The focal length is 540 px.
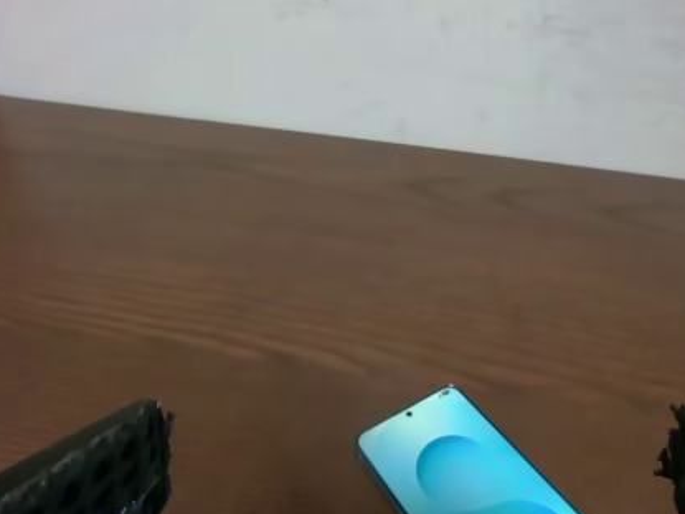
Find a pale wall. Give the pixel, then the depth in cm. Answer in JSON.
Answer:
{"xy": [462, 28], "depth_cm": 52.3}

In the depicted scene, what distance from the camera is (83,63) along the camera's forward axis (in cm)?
63.0

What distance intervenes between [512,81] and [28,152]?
483 millimetres

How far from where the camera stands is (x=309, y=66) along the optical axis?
57.8 centimetres

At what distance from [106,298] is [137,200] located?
0.132 meters

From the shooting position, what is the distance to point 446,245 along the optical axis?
0.440m

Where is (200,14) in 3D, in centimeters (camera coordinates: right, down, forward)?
(-14.5, -25.2, 57.4)

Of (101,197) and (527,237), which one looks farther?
(101,197)

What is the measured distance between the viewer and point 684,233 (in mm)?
465

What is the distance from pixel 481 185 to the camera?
1.737ft

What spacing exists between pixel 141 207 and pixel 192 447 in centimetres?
25.6

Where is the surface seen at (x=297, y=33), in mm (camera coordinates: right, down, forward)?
(-45, -232, 563)

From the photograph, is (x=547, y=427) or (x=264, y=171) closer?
(x=547, y=427)

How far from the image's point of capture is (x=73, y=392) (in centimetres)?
31.3

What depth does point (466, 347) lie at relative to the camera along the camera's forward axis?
34.1 cm

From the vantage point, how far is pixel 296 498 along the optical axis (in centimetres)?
26.0

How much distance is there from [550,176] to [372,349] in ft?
1.084
